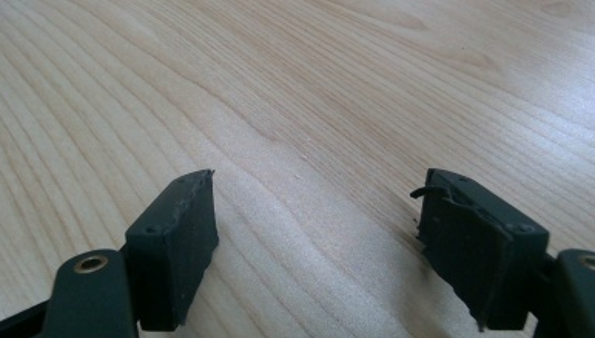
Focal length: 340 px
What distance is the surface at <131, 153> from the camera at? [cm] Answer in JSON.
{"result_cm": 12.2}

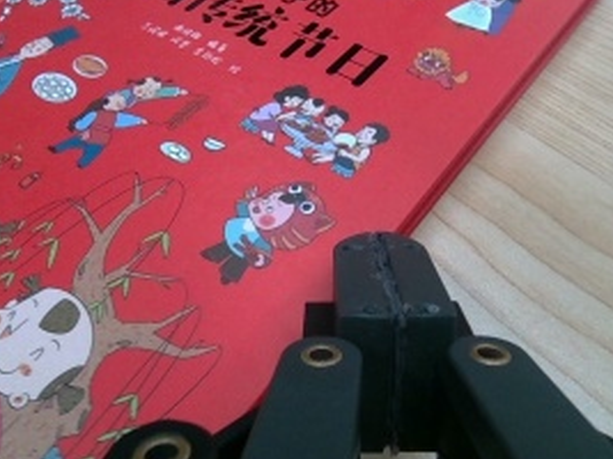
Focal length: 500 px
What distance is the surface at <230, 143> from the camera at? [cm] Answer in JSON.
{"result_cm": 12.2}

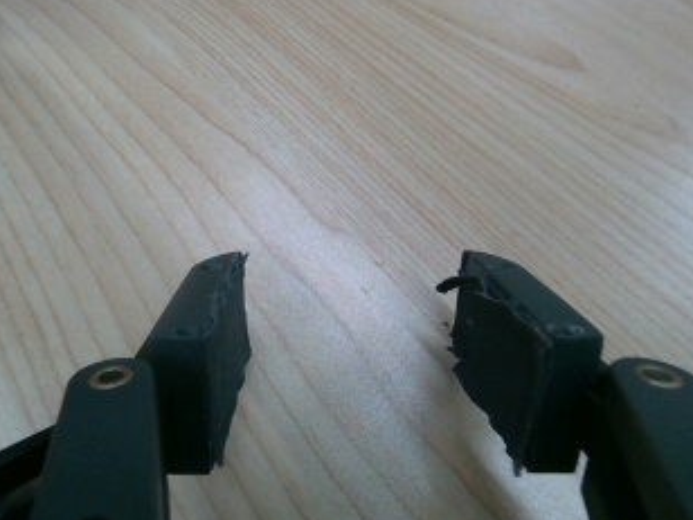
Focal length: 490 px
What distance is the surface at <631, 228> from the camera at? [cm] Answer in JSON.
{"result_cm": 12.9}

